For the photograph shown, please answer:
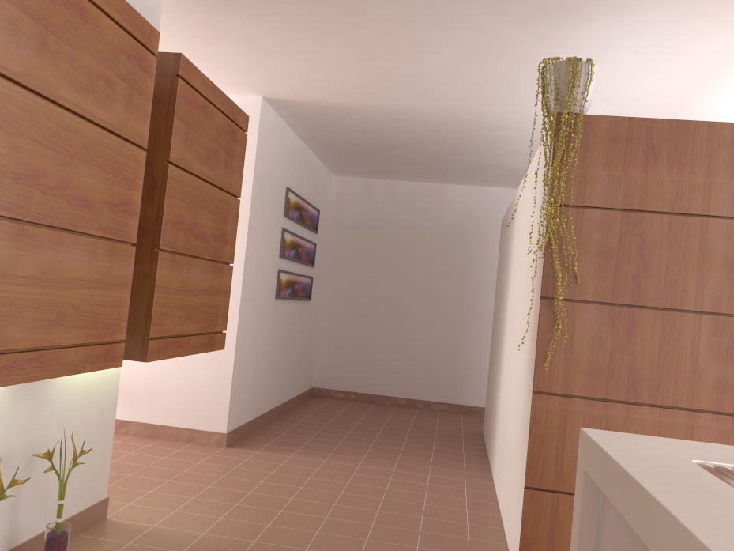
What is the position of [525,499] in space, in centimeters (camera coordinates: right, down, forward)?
(67, 94, 296)

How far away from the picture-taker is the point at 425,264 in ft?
25.5

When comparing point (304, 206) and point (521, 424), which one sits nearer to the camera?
point (521, 424)

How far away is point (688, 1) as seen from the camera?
9.71 ft

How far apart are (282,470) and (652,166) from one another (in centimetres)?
282

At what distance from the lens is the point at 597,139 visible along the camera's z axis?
2999 millimetres

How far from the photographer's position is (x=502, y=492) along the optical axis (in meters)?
3.97

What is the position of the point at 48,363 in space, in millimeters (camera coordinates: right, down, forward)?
(-913, 251, 1994)

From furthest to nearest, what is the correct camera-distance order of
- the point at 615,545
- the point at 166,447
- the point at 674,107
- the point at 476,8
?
the point at 166,447 → the point at 674,107 → the point at 476,8 → the point at 615,545

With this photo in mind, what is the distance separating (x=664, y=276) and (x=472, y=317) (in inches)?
188

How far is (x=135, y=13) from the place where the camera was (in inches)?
90.6

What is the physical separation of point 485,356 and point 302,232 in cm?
251

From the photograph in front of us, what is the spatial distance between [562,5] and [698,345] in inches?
62.0

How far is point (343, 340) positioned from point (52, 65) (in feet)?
20.2

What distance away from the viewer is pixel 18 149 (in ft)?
5.80

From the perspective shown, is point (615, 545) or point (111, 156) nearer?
point (615, 545)

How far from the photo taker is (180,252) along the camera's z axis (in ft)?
9.40

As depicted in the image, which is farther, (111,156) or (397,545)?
(397,545)

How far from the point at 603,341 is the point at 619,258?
1.16 feet

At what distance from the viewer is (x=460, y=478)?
4.70 m

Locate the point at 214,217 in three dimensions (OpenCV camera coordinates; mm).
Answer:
(-704, -266, 3218)

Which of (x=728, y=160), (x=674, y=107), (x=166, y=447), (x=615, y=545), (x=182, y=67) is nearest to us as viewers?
(x=615, y=545)

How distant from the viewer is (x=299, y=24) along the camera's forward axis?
359cm
